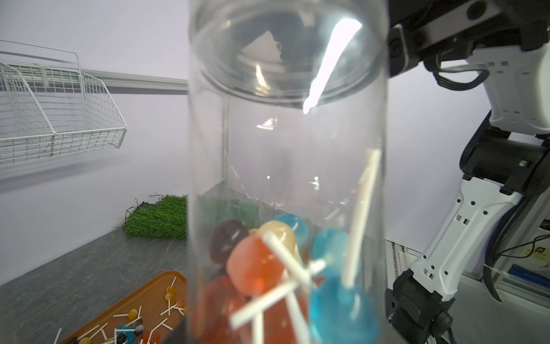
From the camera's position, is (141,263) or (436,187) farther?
(436,187)

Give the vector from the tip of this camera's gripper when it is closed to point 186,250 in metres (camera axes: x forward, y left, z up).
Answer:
(0.430, 0.249, -0.155)

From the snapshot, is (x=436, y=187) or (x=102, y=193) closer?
(x=102, y=193)

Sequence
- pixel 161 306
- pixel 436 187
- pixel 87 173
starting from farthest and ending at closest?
pixel 436 187, pixel 87 173, pixel 161 306

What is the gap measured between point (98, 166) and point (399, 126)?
0.864 metres

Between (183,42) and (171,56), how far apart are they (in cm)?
6.6

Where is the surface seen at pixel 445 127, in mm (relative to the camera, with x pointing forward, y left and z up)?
(557, -485, 115)

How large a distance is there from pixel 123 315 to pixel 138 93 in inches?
19.92

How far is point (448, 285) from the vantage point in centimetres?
30.4

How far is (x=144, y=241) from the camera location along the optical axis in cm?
53.4

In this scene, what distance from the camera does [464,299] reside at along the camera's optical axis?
0.505 meters

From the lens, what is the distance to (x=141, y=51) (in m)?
0.521

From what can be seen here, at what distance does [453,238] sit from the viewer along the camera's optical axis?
0.304m

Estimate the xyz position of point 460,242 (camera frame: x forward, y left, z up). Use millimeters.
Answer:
(298, -283, -105)

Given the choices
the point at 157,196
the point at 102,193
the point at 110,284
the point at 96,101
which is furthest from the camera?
the point at 157,196

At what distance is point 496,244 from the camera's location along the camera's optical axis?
53.1 cm

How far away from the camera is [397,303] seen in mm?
80

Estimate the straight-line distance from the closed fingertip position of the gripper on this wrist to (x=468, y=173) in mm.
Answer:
365

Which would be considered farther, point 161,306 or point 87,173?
point 87,173

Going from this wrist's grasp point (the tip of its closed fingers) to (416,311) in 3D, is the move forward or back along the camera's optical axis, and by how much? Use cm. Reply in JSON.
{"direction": "back", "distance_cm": 2.6}

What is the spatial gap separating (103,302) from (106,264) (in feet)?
0.341

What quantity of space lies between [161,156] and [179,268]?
36.8 centimetres

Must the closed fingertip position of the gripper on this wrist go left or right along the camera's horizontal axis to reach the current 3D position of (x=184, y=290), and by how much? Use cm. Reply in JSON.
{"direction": "left", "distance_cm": 19.2}

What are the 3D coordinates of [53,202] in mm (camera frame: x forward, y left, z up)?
(450, 523, -72)

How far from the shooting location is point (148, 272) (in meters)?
0.451

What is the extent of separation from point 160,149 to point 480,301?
1.021m

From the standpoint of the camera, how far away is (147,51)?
20.92 inches
